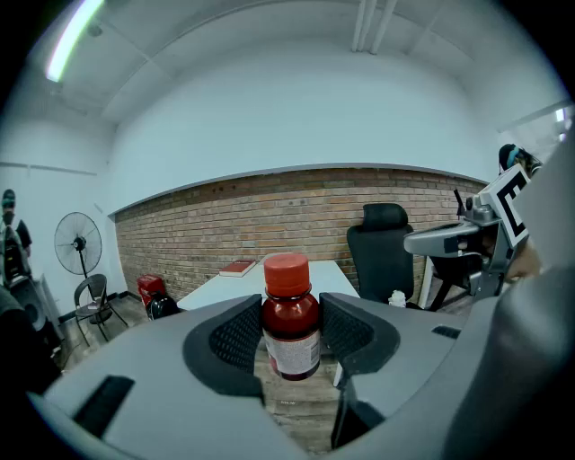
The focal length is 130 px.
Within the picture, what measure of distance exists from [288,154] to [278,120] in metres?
0.279

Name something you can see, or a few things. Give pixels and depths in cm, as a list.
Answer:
- bottle [291, 329]: 7.5 cm

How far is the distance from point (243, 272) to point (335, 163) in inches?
35.38

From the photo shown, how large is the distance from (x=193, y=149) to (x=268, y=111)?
0.646 metres

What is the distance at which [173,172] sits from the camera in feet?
2.920

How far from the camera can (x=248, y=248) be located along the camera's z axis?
3.342 ft

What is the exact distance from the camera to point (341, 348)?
6.2 centimetres

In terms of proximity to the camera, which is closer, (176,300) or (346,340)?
(346,340)

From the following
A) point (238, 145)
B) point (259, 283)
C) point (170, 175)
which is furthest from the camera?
point (170, 175)

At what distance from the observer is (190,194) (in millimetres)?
1041

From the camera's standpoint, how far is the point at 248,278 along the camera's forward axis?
2.414 ft

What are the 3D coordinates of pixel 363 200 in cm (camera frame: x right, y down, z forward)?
(54.8, -21.0, 90.2)

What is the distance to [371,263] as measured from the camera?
28.42 inches

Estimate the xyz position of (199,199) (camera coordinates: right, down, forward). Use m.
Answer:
(-0.762, -0.264, 1.034)

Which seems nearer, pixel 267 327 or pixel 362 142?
pixel 267 327

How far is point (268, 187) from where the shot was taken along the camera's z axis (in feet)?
3.178

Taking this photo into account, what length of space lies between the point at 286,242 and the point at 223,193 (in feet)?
2.083

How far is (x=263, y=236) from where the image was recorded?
1000mm
